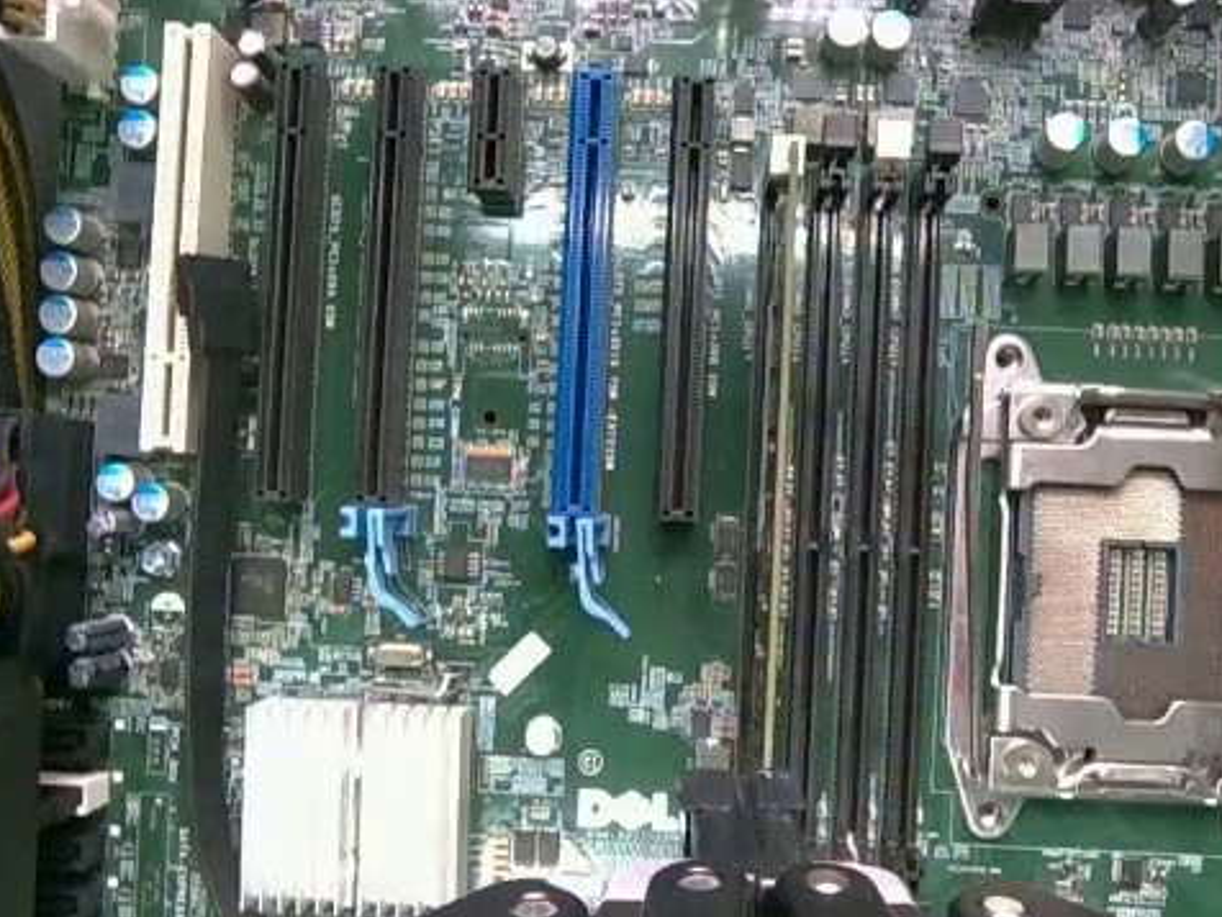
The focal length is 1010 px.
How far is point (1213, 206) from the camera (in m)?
0.209
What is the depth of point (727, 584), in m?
0.210
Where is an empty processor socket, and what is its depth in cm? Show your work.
Position in the image: (1146, 589)
Opposite edges: (1132, 799), (1151, 391)
Size in pixels = √((1151 - 1132)² + (799 - 391)²) = 408 px
Actual size ≈ 8.3 cm
Depth = focal length × actual size / size in pixels = 1010 × 8.3 / 408 = 20.5 cm
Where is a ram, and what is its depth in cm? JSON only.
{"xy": [771, 494], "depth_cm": 20.9}
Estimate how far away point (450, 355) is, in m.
0.213
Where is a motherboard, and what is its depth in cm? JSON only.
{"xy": [468, 599], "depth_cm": 21.1}
